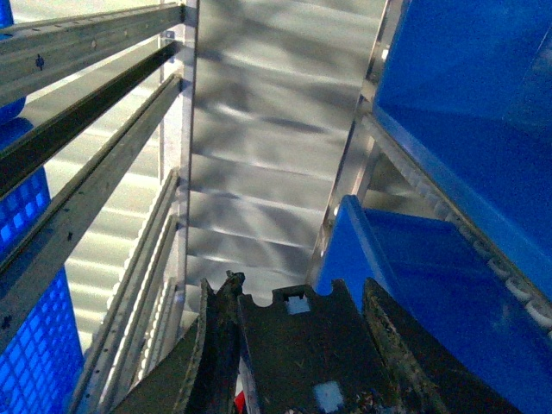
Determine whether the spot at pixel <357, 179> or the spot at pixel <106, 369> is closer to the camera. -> the spot at pixel <106, 369>
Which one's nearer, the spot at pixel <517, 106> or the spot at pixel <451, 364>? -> the spot at pixel <451, 364>
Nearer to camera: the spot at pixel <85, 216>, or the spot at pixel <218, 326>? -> the spot at pixel <218, 326>
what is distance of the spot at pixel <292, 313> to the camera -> 9.0 cm
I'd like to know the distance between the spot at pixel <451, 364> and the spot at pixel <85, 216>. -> 44.3 cm
